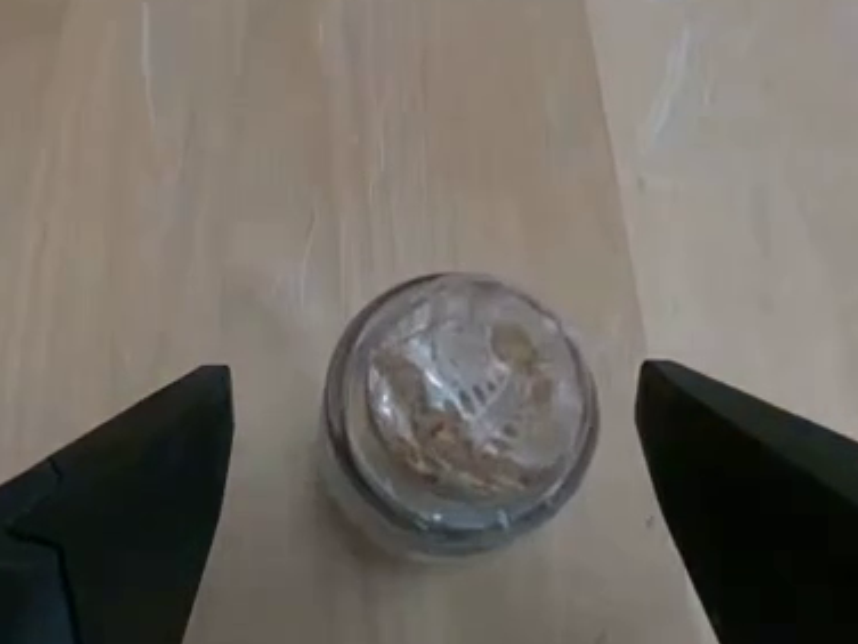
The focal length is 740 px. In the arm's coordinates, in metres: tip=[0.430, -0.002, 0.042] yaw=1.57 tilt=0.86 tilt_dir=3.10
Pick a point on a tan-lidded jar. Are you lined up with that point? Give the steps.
Tan-lidded jar: pixel (457, 391)
Going straight down, the gripper lands at: (432, 396)
Error right in the picture ≈ 0.002 m
Error up in the picture ≈ -0.003 m
Picture right, in the arm's axes = (cos(yaw), sin(yaw)) = (cos(1.57), sin(1.57)) = (0.001, 1.000)
Picture up, in the arm's axes = (-sin(yaw), cos(yaw)) = (-1.000, 0.001)
Move = error right × picture right + error up × picture up = 0.002 × (0.001, 1.000) + (-0.003) × (-1.000, 0.001) = (0.003, 0.002) m
New position = tip + move = (0.430, -0.002) + (0.003, 0.002) = (0.433, 0.000) m
Length of the move = √(0.003² + 0.002²) = 0.004 m
Lined up (within 0.02 m)? 0.004 < 0.02, so yes
